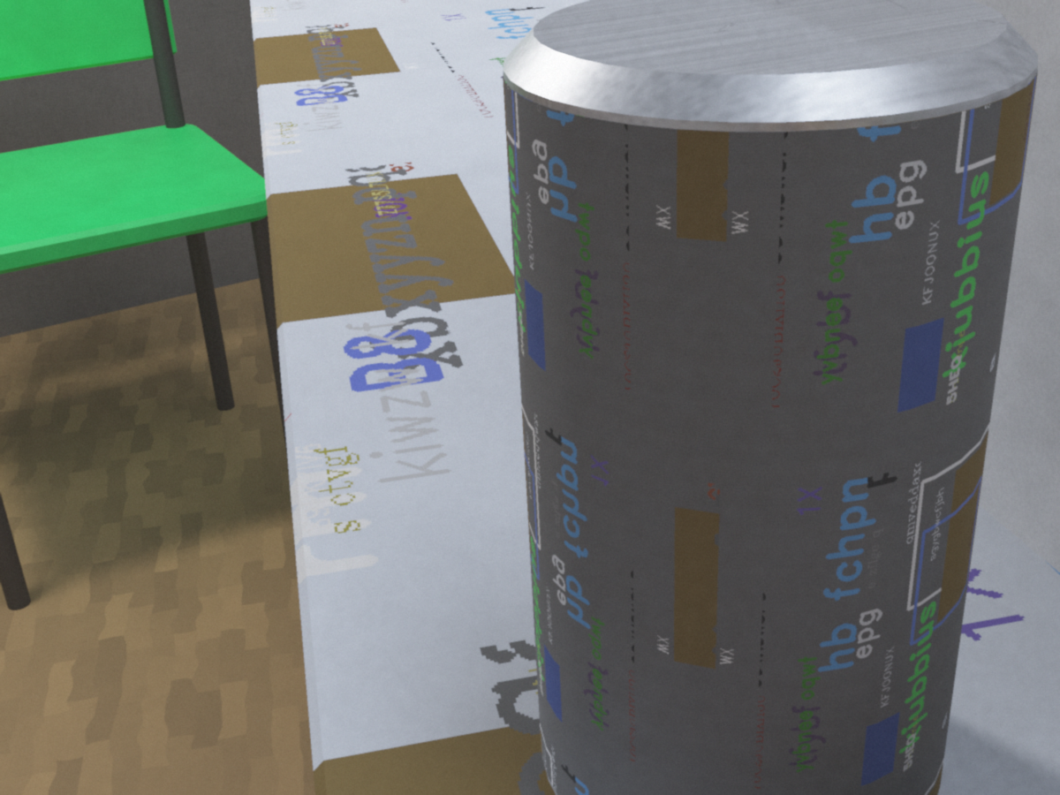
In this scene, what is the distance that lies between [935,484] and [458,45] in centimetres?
63.1

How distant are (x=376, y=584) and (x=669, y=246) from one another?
143 millimetres

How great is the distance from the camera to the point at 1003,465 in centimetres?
26.8

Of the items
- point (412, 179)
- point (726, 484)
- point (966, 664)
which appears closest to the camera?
point (726, 484)

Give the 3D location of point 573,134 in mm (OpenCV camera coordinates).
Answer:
(5, -30, 143)

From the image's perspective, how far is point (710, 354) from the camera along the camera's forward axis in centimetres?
14.5

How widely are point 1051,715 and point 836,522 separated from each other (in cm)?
9.3

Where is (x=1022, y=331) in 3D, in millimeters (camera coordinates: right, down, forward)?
(99, -13, 254)

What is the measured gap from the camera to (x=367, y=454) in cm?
31.3

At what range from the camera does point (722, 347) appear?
0.144 metres

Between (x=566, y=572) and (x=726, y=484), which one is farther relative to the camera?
(x=566, y=572)

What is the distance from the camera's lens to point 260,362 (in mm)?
2176

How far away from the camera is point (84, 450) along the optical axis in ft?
6.319

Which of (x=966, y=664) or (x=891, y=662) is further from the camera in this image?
(x=966, y=664)

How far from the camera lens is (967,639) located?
0.782ft

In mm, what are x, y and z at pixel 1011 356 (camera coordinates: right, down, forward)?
(99, -8, 258)

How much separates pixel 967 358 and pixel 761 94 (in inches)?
1.75

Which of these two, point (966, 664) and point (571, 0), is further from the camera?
point (571, 0)

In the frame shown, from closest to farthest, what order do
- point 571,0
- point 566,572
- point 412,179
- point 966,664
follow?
point 566,572 → point 966,664 → point 412,179 → point 571,0

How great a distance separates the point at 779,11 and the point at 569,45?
31 millimetres

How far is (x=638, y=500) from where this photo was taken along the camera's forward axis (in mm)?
158

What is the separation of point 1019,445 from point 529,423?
13.4 cm

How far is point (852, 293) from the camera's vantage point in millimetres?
140
